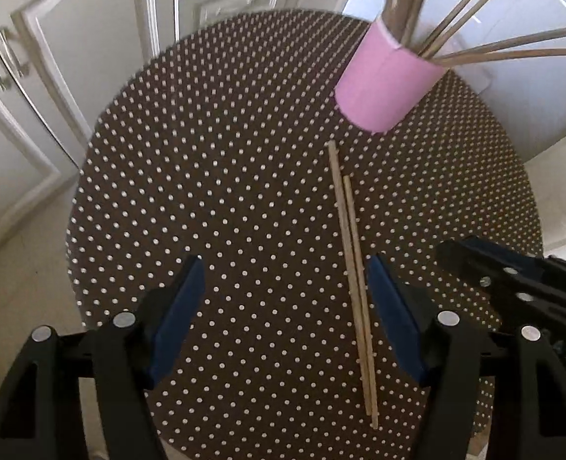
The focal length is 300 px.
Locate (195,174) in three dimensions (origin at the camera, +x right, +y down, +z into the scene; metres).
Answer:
(-0.072, -0.045, 0.243)

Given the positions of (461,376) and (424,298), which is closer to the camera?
(461,376)

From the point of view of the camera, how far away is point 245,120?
0.871 feet

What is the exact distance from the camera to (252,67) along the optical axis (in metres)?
0.28

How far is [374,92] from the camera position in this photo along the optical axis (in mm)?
246

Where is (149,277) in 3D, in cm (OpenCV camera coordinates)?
(-10.1, 3.9, 21.6)

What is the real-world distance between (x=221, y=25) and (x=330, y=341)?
346 mm

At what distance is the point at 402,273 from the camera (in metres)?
0.26

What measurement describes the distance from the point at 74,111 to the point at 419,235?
77.7 cm

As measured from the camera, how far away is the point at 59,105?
1.728 feet

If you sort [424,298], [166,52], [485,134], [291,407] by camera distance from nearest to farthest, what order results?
[424,298] < [291,407] < [166,52] < [485,134]

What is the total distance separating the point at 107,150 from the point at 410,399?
0.35 metres

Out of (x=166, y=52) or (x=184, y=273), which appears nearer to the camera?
(x=184, y=273)

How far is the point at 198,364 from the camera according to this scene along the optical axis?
0.21m

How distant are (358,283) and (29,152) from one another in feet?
2.63

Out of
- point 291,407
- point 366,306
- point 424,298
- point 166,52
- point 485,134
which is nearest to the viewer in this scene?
point 424,298

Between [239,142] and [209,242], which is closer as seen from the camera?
[209,242]

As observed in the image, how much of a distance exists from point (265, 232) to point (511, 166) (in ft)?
1.21

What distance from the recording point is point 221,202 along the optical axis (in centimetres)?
24.5

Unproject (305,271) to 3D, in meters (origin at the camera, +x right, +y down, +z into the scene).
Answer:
(0.018, 0.034, 0.245)

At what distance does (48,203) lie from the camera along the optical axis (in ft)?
2.71

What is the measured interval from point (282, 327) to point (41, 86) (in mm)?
661

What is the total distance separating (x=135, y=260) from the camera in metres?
0.22
